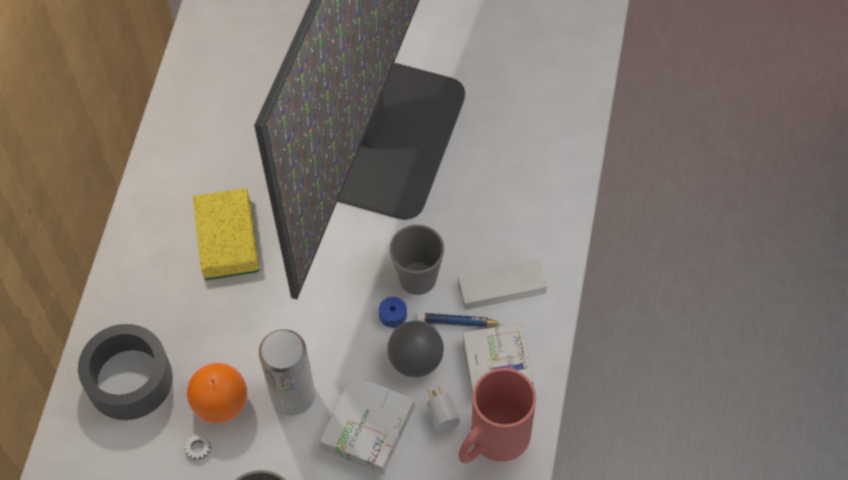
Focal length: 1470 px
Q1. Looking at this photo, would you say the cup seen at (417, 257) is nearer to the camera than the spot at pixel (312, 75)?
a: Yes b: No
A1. b

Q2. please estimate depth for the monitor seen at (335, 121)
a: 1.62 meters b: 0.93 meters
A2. a

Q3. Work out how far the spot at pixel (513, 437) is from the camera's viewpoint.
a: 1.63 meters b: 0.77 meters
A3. a

